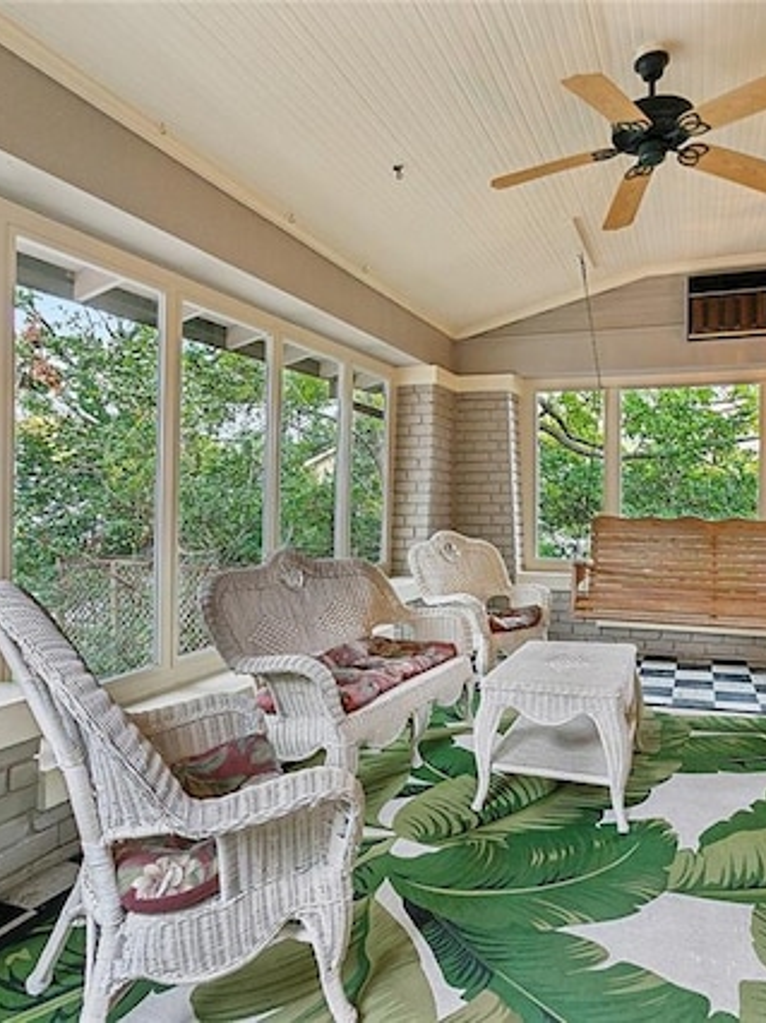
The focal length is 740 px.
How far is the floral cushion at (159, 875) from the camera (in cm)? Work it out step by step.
Opposite edges: (115, 874), (218, 874)
Actual size ≈ 21.9 cm
Size in pixels = 218 − 115 = 103 px
Distance = focal length × actual size / size in pixels = 740 × 21.9 / 103 = 157.3 cm
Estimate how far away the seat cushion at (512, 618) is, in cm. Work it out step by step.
Opposite edges: (488, 621), (543, 616)
Actual size ≈ 35.6 cm
Size in pixels = √((543 − 488)² + (621 − 616)²) = 55 px
Distance = focal length × actual size / size in pixels = 740 × 35.6 / 55 = 479.0 cm
